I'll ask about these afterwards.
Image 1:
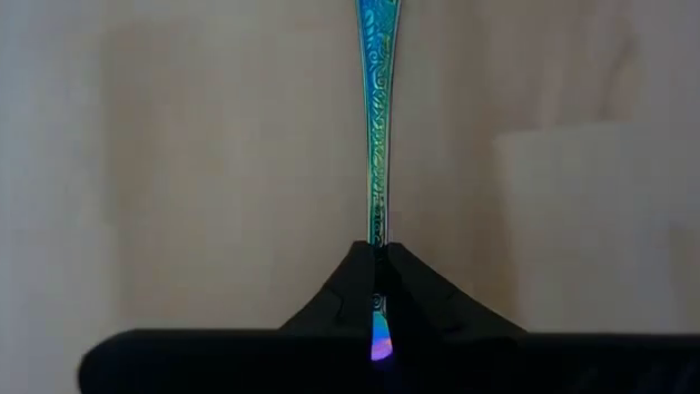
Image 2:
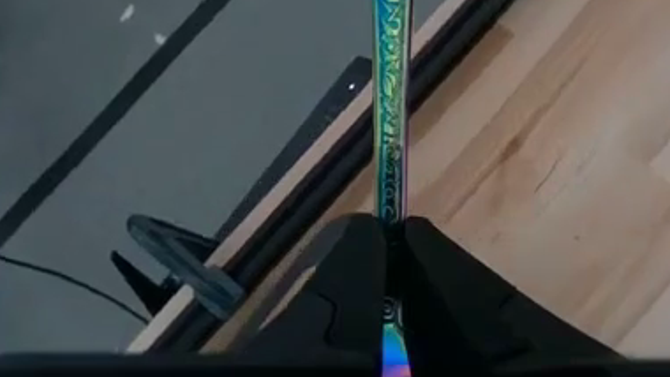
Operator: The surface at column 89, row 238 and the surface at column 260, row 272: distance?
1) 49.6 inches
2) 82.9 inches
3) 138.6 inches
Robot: 1) 49.6 inches
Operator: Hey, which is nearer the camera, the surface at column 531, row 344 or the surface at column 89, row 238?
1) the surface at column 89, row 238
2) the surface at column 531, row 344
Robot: 2) the surface at column 531, row 344
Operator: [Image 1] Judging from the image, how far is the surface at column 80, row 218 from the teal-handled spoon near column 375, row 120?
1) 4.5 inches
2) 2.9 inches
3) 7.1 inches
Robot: 1) 4.5 inches
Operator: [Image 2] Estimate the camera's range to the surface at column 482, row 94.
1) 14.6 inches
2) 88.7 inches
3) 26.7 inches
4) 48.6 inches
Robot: 1) 14.6 inches
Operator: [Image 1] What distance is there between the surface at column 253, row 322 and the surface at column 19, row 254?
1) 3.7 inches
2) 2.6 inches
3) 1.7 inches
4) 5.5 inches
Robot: 1) 3.7 inches
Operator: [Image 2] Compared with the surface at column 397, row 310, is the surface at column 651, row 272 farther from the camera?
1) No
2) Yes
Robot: 2) Yes
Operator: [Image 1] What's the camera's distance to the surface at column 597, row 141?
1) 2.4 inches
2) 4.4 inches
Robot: 2) 4.4 inches
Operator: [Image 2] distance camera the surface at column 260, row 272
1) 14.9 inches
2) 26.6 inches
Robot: 1) 14.9 inches
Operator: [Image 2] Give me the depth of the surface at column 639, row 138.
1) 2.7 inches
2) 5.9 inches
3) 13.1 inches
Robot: 3) 13.1 inches
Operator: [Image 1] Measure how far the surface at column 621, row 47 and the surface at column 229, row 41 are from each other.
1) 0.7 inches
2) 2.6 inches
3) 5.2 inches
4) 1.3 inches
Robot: 3) 5.2 inches
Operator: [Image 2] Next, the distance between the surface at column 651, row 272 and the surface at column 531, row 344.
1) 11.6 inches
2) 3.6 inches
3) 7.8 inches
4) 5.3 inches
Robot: 1) 11.6 inches
